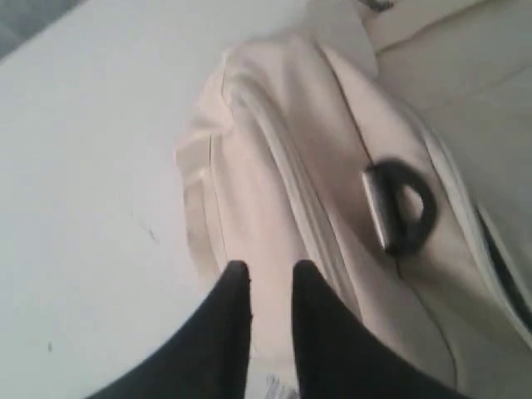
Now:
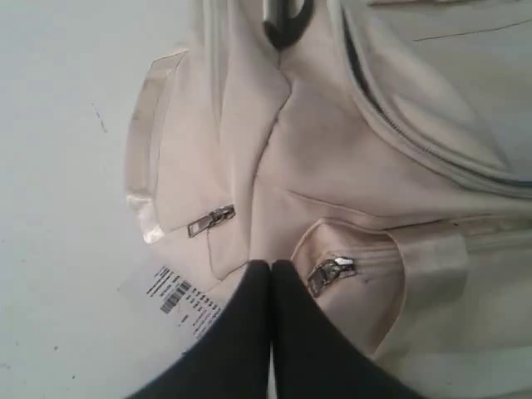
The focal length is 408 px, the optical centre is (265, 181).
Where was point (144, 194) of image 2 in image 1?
hidden
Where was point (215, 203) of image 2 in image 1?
hidden
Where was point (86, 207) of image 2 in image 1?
hidden
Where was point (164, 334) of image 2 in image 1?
out of view
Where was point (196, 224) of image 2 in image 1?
hidden
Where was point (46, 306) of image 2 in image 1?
out of view
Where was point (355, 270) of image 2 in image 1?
out of view
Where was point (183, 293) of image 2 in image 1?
out of view
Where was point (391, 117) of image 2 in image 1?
out of view
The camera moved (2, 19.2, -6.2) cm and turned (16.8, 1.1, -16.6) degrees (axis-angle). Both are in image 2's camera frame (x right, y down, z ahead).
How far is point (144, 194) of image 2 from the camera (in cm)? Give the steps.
Same point in image 1: hidden, so can't triangulate
Estimated depth ≈ 34.1 cm
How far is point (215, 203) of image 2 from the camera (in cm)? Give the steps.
Same point in image 1: hidden, so can't triangulate
Estimated depth ≈ 29.5 cm
